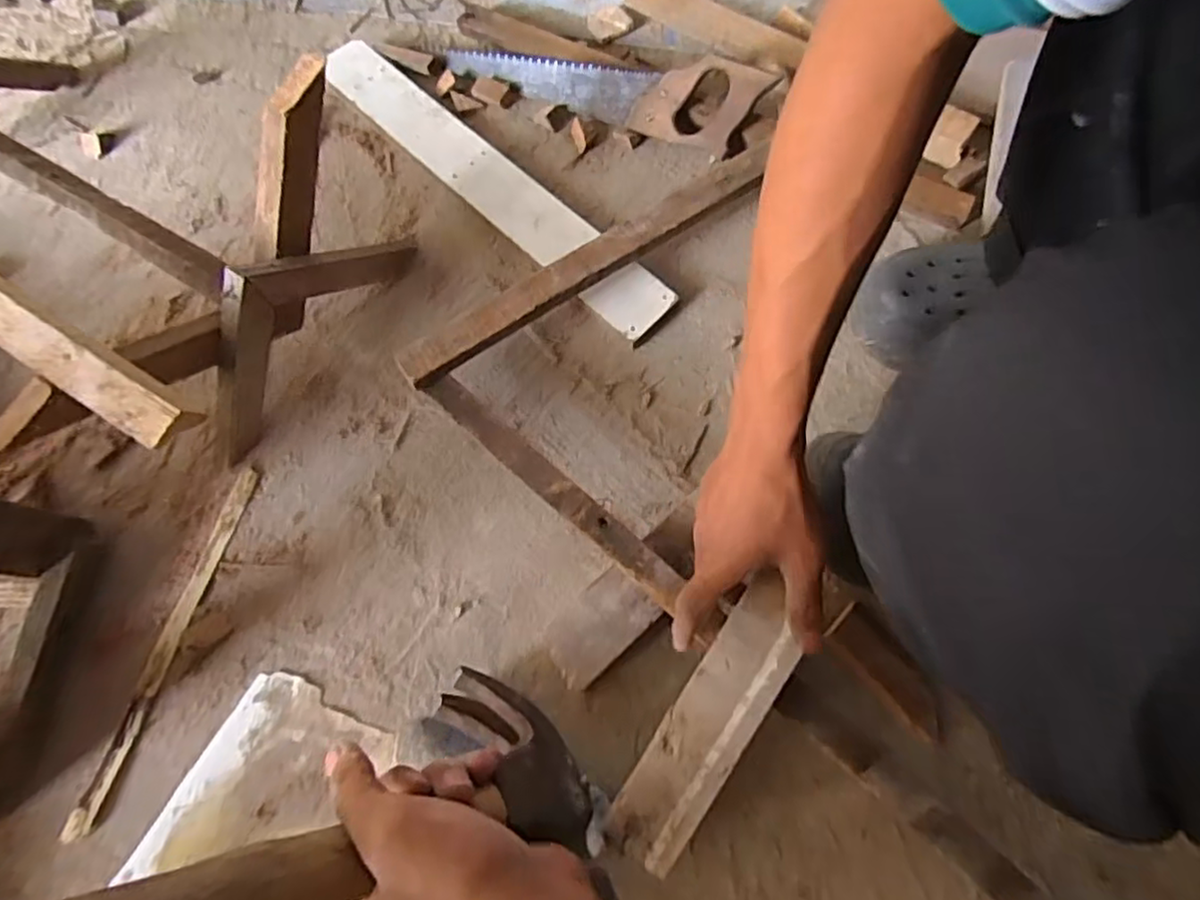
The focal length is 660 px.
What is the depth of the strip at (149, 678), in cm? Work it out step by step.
Edges: (256, 469), (73, 843)
Actual size ≈ 33.7 cm
Size in the image = √((256 - 73)² + (843 - 469)²) = 416 px
Distance from the camera = focal length × actual size / size in the image = 660 × 33.7 / 416 = 53.5 cm
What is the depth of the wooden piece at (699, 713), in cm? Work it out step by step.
Edges: (784, 596), (627, 855)
Actual size ≈ 20.1 cm
Size in the image = √((784 - 627)² + (855 - 596)²) = 303 px
Distance from the camera = focal length × actual size / size in the image = 660 × 20.1 / 303 = 43.8 cm
